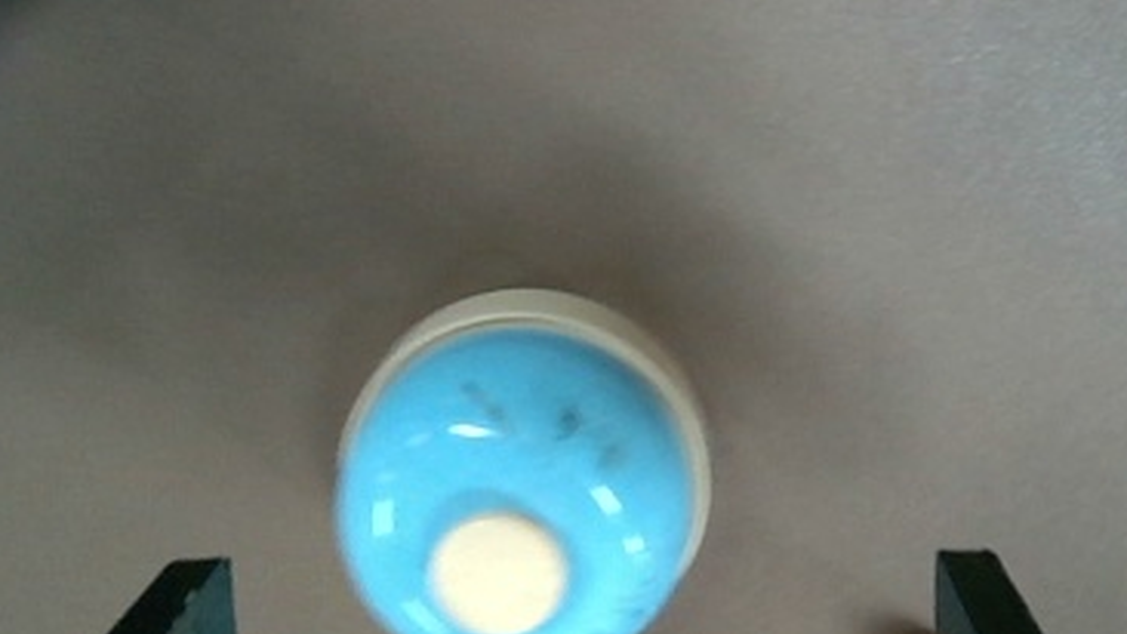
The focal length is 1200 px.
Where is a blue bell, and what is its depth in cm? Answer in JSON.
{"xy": [515, 478], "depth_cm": 18.0}
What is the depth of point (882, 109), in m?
0.21
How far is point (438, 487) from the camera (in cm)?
18.1
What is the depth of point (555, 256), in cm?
21.3
